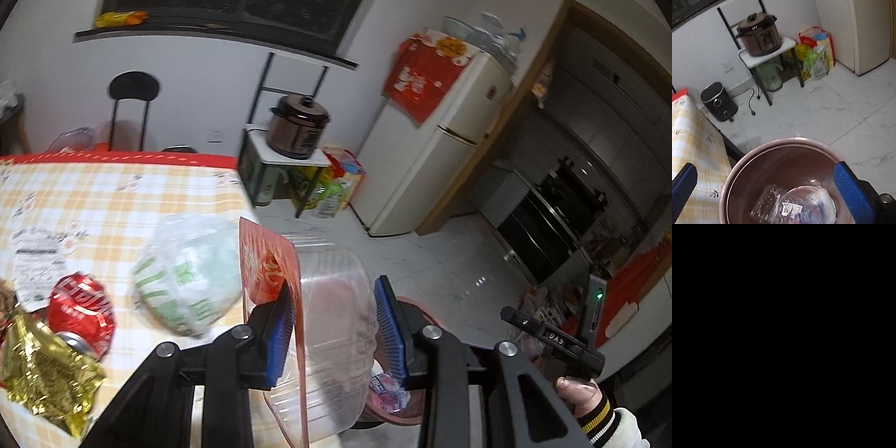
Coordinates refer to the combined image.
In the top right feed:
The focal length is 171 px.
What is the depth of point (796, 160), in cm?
35.8
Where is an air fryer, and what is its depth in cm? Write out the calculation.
Pixel: (718, 102)
Edges: (709, 111), (730, 96)
Apparent size = √((730 − 709)² + (111 − 96)²) = 26 px
Physical size ≈ 22.2 cm
Distance from the camera = focal length × physical size ÷ apparent size = 171 × 22.2 ÷ 26 = 146.0 cm
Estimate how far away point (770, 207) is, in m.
0.38
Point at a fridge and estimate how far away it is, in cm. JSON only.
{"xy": [867, 14], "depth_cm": 88.1}
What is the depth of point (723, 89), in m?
1.39
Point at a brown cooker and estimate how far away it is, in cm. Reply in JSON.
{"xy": [759, 36], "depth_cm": 102.2}
